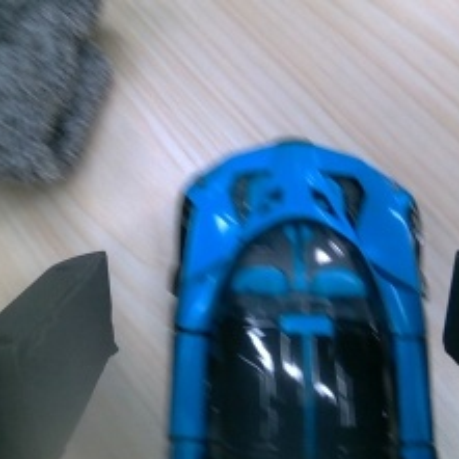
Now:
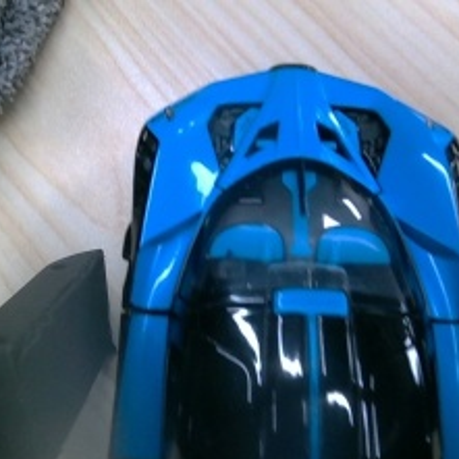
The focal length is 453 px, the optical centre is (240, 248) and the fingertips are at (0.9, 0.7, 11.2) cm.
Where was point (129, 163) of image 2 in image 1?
[166, 214]
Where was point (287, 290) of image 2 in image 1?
[290, 316]
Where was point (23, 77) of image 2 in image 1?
[82, 147]
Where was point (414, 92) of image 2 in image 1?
[389, 153]
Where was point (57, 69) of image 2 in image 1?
[105, 137]
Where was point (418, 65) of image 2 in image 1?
[392, 131]
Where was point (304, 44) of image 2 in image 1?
[302, 116]
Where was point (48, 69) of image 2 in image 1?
[99, 137]
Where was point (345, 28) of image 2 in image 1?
[334, 100]
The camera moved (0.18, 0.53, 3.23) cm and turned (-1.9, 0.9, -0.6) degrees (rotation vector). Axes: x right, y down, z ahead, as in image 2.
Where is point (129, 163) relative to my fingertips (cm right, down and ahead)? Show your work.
Match in image 1: (166, 214)
Lens distortion: small
Without the rotation = (166, 214) rotated by (1.9, -0.9, 0.6) degrees = (159, 198)
Parallax in y = 198 - 163 = 35 px
Pixels from centre = 198 - 248 = -50 px
Depth = (focal length × move down - pixels from centre × move ahead) / parallax = (453 × 0.53 - (-50) × 3.23) / 35 = (240.09 - (-161.5)) / 35 = 401.59 / 35 = 11.5 cm
Right of the camera = (x - centre x) × depth / focal length = (129 - 240) × 11.5 / 453 = -2.8 cm
Down from the camera = (y - centre y) × depth / focal length = (163 - 248) × 11.5 / 453 = -2.2 cm
Offset = (right, down, depth) - fingertips = (-2.8, -2.2, 11.5) - (0.9, 0.7, 11.2) = (-3.7, -2.9, 0.3) cm
Between the fingers? no
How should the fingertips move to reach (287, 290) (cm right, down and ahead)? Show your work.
Match in image 1: (290, 316)
Lens distortion: small
Without the rotation = (290, 316) rotated by (1.9, -0.9, 0.6) degrees = (282, 301)
Parallax in y = 301 - 290 = 11 px
Pixels from centre = 301 - 248 = 53 px
Depth = (focal length × move down - pixels from centre × move ahead) / parallax = (453 × 0.53 - 53 × 3.23) / 11 = (240.09 - 171.19) / 11 = 68.9 / 11 = 6.3 cm
Right of the camera = (x - centre x) × depth / focal length = (287 - 240) × 6.3 / 453 = 0.7 cm
Down from the camera = (y - centre y) × depth / focal length = (290 - 248) × 6.3 / 453 = 0.6 cm
Offset = (right, down, depth) - fingertips = (0.7, 0.6, 6.3) - (0.9, 0.7, 11.2) = (-0.2, -0.1, -4.9) cm
Between the fingers? maybe
